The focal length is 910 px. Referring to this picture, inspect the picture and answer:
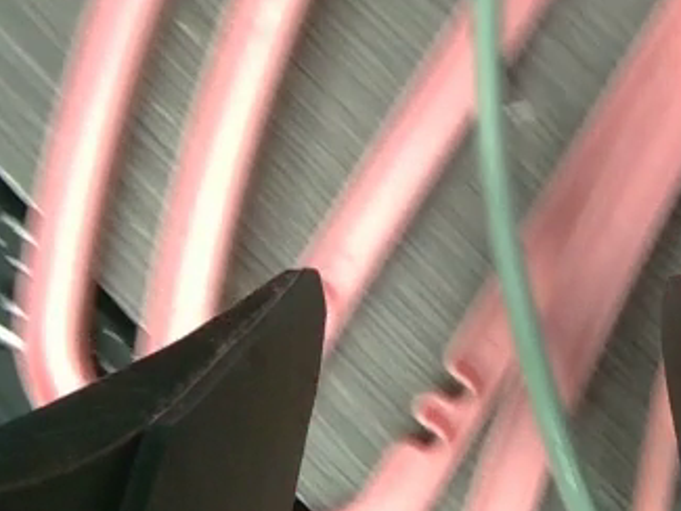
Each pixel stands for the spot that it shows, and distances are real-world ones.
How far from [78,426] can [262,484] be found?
36 millimetres

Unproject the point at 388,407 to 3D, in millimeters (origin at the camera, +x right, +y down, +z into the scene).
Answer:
(14, 39, 241)

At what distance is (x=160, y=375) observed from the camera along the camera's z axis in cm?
10.4

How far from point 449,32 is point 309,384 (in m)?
0.117

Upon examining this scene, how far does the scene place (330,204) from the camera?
0.243m

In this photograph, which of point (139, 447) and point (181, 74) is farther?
point (181, 74)

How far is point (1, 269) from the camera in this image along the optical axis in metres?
0.277

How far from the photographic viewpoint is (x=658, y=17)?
20.6 centimetres

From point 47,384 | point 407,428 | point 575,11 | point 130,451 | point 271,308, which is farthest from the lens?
point 47,384

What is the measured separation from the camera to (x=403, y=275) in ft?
0.780

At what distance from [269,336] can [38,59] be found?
177mm

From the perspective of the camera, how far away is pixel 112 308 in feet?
0.876

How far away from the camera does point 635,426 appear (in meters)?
0.220

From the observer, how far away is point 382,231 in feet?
0.760

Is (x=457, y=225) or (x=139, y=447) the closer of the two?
(x=139, y=447)

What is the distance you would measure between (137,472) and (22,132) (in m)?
0.210

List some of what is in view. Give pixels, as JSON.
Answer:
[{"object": "grey-green wire", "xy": [491, 153]}]

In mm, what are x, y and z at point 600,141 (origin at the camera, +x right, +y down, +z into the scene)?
(62, -27, 209)
